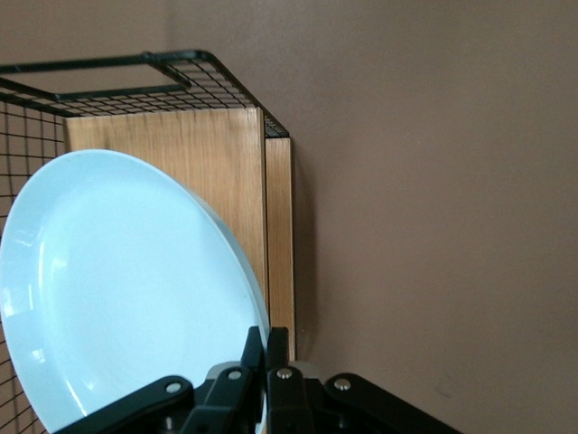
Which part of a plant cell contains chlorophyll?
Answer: The chloroplast.
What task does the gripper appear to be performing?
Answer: It appears to be gripping a pale plate in order to place it in, or remove it from, a wire rack.
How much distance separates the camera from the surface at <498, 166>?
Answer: 37.2 cm
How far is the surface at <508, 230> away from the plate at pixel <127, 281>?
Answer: 37.7 cm
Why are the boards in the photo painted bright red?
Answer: They are not red; they are light wood-coloured.
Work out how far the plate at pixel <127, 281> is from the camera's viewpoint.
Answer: 18.2 cm
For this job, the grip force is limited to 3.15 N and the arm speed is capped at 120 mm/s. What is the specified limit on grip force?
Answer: The grip force is limited to 3.15 N.
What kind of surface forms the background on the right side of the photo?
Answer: The background is a plain, brownish surface that resembles a wall.
